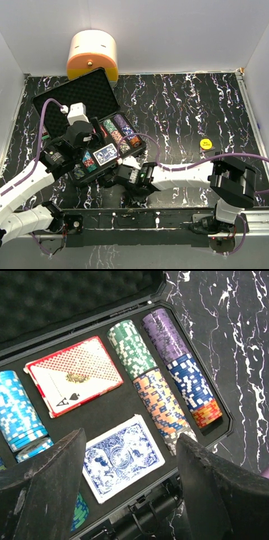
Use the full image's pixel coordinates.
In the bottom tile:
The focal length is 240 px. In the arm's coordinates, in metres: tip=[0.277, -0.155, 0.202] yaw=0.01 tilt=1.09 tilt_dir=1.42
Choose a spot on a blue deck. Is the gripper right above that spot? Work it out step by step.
Blue deck: at (124, 458)
Going straight down, the gripper lands at: (97, 445)
Offset right in the image: about 0.031 m
Offset up in the image: about -0.015 m
Image right, in the arm's axes = (cos(yaw), sin(yaw)) = (cos(0.01), sin(0.01)) = (1.000, 0.010)
Image up, in the arm's axes = (-sin(yaw), cos(yaw)) = (-0.010, 1.000)
Move = offset right * image right + offset up * image up = 0.031 * (1.000, 0.010) + (-0.015) * (-0.010, 1.000) = (0.031, -0.015) m
Goal = tip + move = (0.277, -0.155) + (0.031, -0.015) = (0.308, -0.170) m
Length of the move = sqrt(0.031^2 + (-0.015)^2) = 0.034 m
Lined up (within 0.02 m)? 0.034 >= 0.02, so no
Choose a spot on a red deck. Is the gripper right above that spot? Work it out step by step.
Red deck: at (74, 374)
Going straight down, the gripper lands at: (97, 445)
Offset right in the image: about -0.029 m
Offset up in the image: about 0.078 m
Image right, in the arm's axes = (cos(yaw), sin(yaw)) = (cos(0.01), sin(0.01)) = (1.000, 0.010)
Image up, in the arm's axes = (-sin(yaw), cos(yaw)) = (-0.010, 1.000)
Move = offset right * image right + offset up * image up = -0.029 * (1.000, 0.010) + 0.078 * (-0.010, 1.000) = (-0.030, 0.078) m
Goal = tip + move = (0.277, -0.155) + (-0.030, 0.078) = (0.247, -0.077) m
Length of the move = sqrt((-0.030)^2 + 0.078^2) = 0.084 m
Lined up (within 0.02 m)? 0.084 >= 0.02, so no
